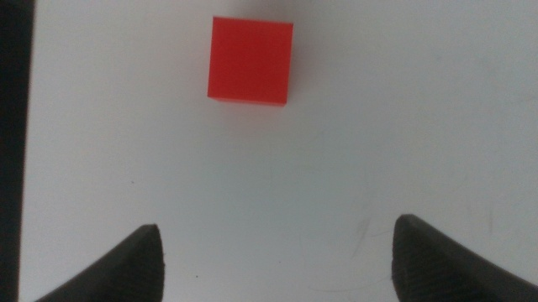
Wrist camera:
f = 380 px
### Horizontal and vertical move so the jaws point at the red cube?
Lining up the fingers on the red cube means moving them 1.5 cm to the left and 3.9 cm up.

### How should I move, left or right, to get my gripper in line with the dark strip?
Relative to the end effector, the dark strip falls on the left.

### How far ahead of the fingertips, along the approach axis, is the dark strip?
In the pointing direction, the distance still to close between the jaws and the dark strip is 16.8 cm.

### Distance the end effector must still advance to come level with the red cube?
Along the gripper's pointing direction, the red cube lies ahead of the fingertips by 13.2 cm.

